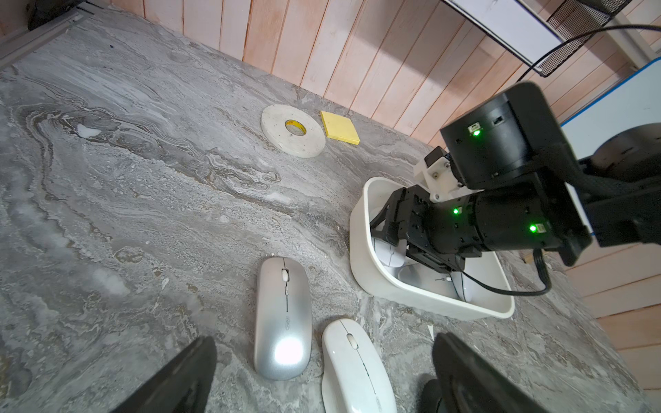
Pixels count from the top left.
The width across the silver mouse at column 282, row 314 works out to 5.3 centimetres.
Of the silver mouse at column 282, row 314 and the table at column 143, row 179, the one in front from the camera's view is the silver mouse.
